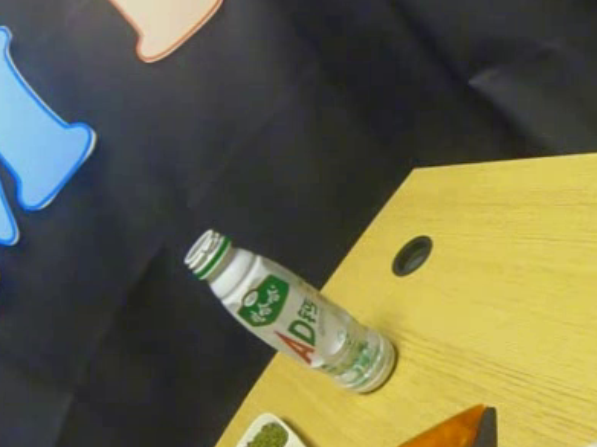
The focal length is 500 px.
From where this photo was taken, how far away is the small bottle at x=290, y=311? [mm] 383mm
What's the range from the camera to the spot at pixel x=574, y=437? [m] 0.233m
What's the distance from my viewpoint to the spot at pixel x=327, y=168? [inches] 31.5in
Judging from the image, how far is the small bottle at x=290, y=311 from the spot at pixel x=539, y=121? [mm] 630mm
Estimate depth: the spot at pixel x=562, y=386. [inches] 10.5in
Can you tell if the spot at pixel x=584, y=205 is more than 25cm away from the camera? Yes
